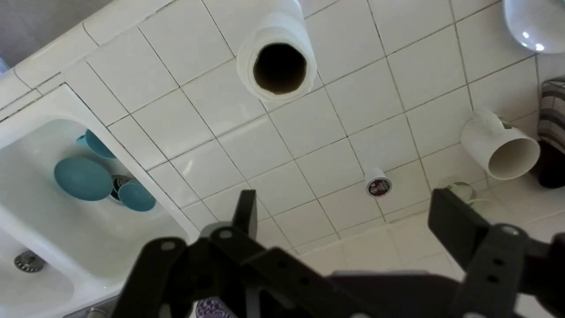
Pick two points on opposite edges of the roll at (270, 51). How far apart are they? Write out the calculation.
True size ≈ 6.1 cm
Endpoints: (238, 51), (313, 51)
Size in the image = 313 - 238 = 75 px
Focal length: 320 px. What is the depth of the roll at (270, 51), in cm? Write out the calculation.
Depth = focal length × true size / size in the image = 320 × 6.1 / 75 = 26.0 cm
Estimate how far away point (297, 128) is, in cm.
60.9
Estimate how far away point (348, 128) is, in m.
0.612
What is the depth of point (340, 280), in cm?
9.5
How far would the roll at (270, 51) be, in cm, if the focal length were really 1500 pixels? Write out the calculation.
Depth = focal length × true size / size in the image = 1500 × 6.1 / 75 = 122.0 cm
